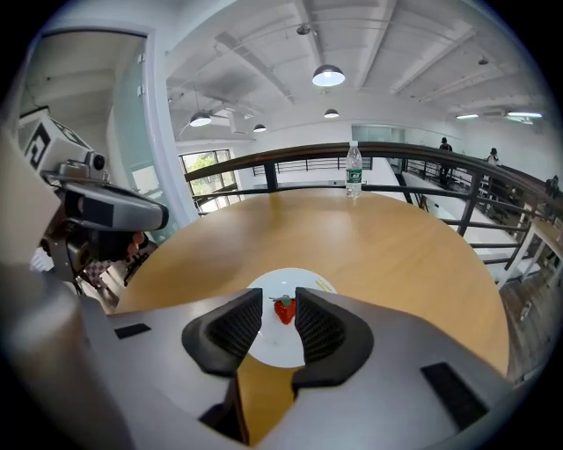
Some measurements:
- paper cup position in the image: not visible
- the bottle at (352, 171) camera depth: 0.47 metres
